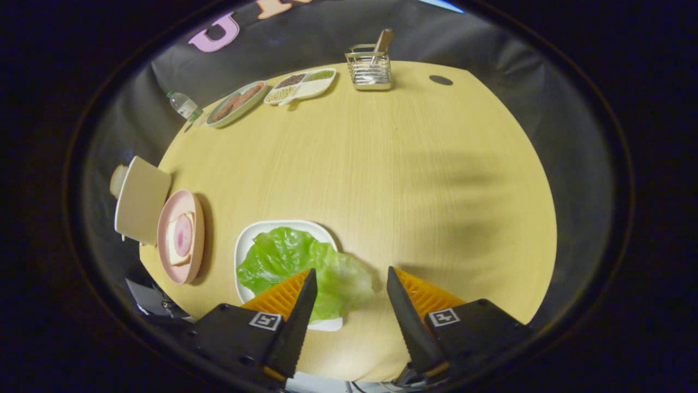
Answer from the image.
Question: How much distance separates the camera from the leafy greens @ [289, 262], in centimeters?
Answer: 17.0

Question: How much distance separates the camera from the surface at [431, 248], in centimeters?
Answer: 17.4

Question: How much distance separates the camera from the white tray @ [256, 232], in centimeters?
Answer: 19.6

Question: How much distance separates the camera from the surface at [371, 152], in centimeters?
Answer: 22.8

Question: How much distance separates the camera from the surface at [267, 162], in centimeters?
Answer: 24.8

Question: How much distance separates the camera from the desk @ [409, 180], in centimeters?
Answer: 20.6

